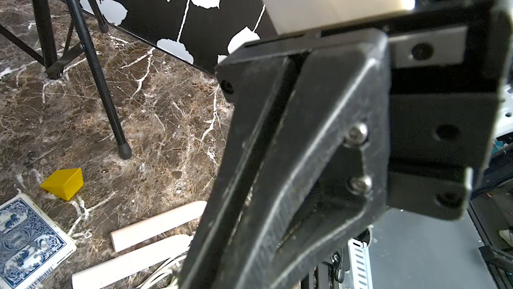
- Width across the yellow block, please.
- 4.4 centimeters
